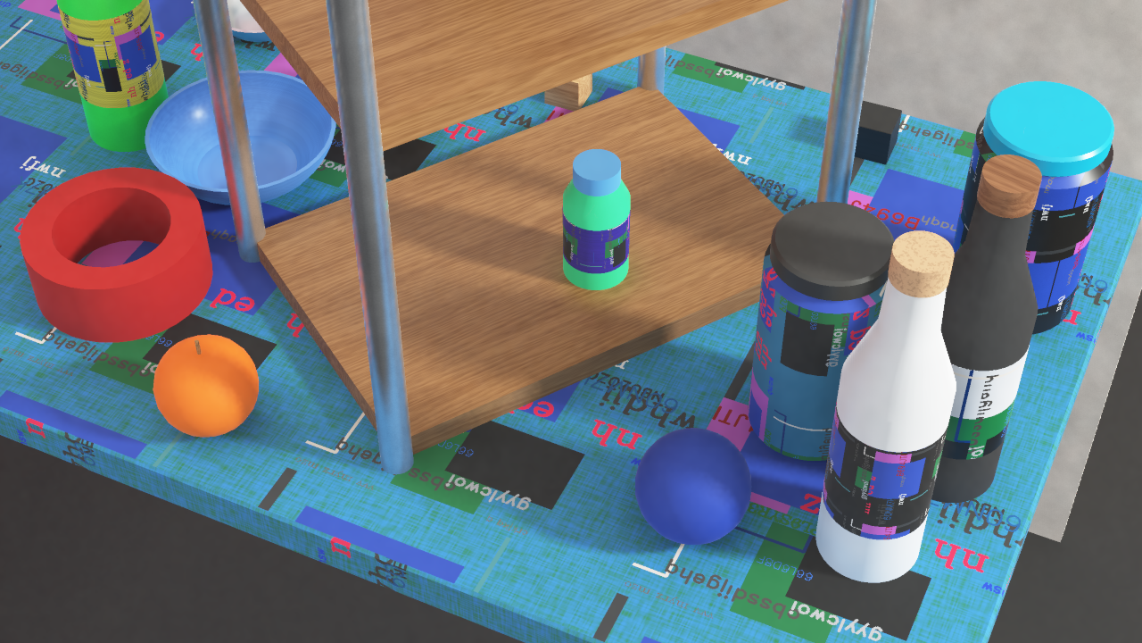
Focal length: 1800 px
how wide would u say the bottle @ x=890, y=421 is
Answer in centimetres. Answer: The bottle @ x=890, y=421: about 5.8 cm.
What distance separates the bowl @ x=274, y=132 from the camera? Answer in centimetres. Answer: 128.8 cm or so.
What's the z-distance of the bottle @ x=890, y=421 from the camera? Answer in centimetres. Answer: Depth: 92.3 cm.
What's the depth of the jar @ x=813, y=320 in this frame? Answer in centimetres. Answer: It's about 99.2 cm away.
